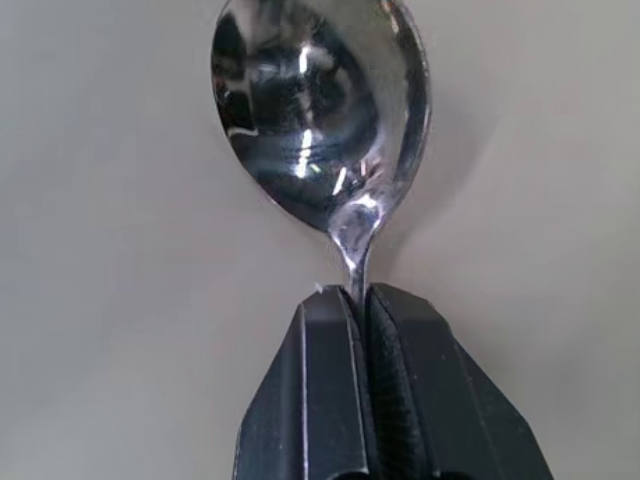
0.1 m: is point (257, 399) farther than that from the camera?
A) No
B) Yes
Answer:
A
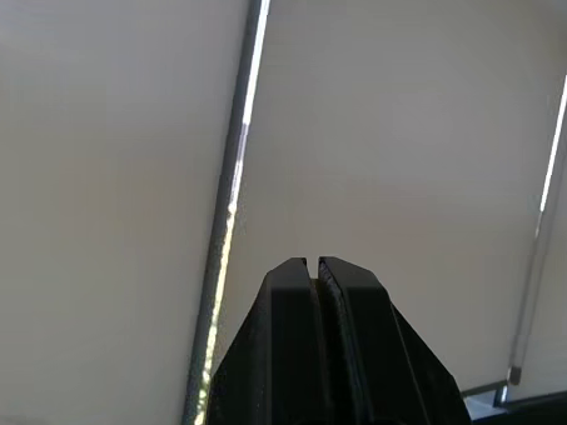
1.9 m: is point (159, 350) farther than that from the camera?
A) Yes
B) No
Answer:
B
